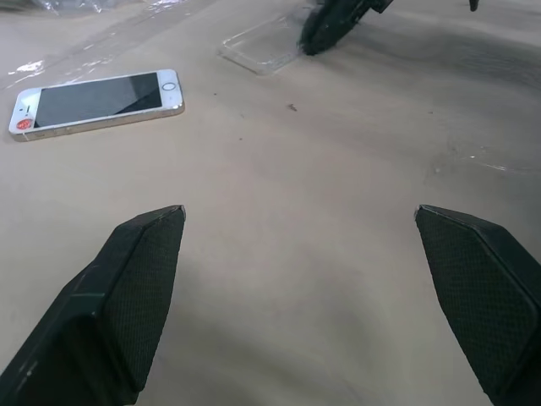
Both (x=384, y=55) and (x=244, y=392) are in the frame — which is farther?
(x=384, y=55)

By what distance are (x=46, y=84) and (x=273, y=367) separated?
0.875ft

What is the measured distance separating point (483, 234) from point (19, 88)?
313 mm

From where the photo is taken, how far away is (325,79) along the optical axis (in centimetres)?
27.0

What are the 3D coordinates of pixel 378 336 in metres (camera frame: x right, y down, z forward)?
(0.044, 0.054, 0.137)

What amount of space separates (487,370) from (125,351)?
73 millimetres

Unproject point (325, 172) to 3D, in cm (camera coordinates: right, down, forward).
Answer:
(3.3, -1.9, 20.3)

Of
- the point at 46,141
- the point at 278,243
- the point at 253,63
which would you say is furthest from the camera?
the point at 253,63

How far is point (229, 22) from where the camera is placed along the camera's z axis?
32.7cm

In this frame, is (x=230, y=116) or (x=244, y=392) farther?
(x=230, y=116)

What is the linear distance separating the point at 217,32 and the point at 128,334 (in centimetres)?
31.3

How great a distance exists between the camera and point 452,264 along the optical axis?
80mm

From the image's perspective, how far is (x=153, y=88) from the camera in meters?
0.25

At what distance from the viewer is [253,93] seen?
255 mm

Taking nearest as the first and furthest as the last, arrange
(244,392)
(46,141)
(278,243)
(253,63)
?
1. (244,392)
2. (278,243)
3. (46,141)
4. (253,63)

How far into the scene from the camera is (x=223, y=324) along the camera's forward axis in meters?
0.14

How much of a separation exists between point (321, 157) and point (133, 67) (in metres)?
0.18

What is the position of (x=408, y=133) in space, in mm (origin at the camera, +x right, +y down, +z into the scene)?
(95, -49, 229)

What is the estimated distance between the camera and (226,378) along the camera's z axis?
12.4cm

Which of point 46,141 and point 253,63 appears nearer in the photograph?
point 46,141

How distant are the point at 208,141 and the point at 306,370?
0.15 m

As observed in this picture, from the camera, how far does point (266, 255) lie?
16.5 cm

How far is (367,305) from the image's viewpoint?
0.479 ft
